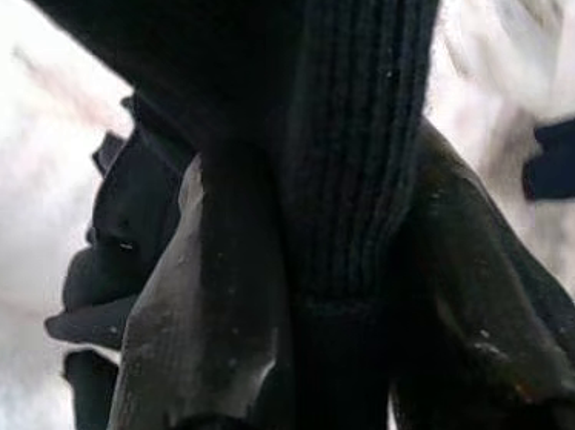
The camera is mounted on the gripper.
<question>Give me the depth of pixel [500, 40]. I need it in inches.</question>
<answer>43.9 inches</answer>
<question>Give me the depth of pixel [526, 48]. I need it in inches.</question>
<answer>44.8 inches</answer>
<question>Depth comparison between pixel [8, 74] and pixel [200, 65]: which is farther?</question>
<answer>Pixel [8, 74]</answer>
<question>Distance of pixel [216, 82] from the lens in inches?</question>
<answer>3.3 inches</answer>
